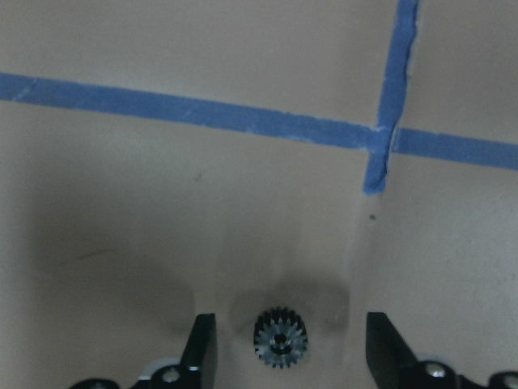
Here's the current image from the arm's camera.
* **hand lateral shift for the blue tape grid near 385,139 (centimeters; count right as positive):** +3.7
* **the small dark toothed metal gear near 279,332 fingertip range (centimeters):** 0.9
